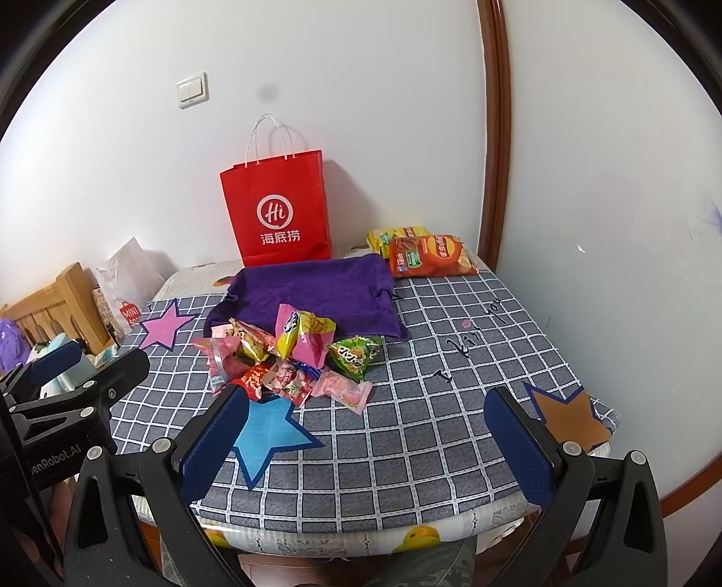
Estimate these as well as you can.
[request] Identify whichever of the surface at (x=339, y=401) and the surface at (x=435, y=239) lies farther from the camera.
[reply] surface at (x=435, y=239)
[request] What is the depth value of the surface at (x=334, y=312) in cm? Leave out the unit.
[reply] 52.3
[request] Give the depth of the surface at (x=487, y=481) relative to the camera. Answer in cm. Leave out the unit.
[reply] 25.5
[request] the depth at the surface at (x=504, y=418) in cm? Leave out the unit.
[reply] 8.6
[request] Estimate how far from the lens the surface at (x=306, y=242) is. Answer in cm. Leave out the unit.
[reply] 63.8
